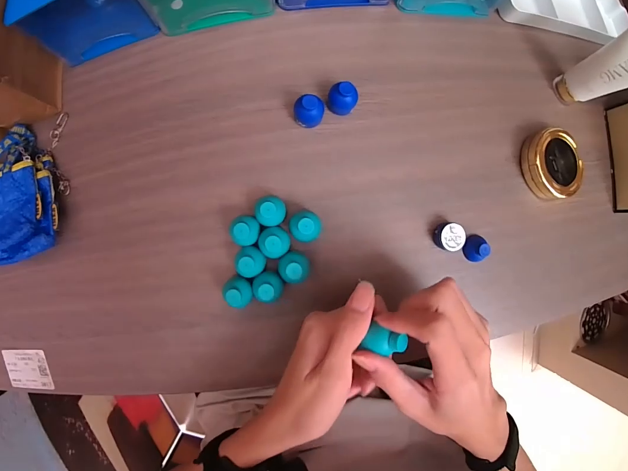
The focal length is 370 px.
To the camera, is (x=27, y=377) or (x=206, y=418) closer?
(x=27, y=377)

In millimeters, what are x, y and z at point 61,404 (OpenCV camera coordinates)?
(-515, 349, 557)

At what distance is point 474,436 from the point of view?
0.24m

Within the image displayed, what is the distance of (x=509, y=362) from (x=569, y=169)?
0.99 metres

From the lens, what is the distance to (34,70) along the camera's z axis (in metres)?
0.25

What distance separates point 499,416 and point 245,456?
0.21m

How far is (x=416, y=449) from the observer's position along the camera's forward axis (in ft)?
1.17

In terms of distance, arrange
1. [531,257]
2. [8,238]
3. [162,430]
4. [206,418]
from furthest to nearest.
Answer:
[162,430] > [206,418] > [531,257] > [8,238]

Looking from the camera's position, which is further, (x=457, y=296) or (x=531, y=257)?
(x=531, y=257)

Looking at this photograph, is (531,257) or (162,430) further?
(162,430)

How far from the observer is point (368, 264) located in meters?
0.33

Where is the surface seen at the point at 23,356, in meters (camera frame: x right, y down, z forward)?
(-0.339, 0.142, 0.310)

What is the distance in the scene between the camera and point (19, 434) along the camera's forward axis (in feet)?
1.34

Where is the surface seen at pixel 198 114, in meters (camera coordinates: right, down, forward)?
(-0.106, -0.113, 0.313)

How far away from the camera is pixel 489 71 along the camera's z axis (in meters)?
0.33

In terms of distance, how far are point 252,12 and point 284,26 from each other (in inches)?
1.38

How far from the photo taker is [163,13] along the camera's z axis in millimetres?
301

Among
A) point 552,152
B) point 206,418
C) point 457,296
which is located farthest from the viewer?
point 206,418

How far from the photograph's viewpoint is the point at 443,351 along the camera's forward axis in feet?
0.65

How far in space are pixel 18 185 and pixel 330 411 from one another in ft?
1.14

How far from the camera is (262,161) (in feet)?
1.04

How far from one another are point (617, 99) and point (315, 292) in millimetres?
446

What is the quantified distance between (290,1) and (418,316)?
12.22 inches
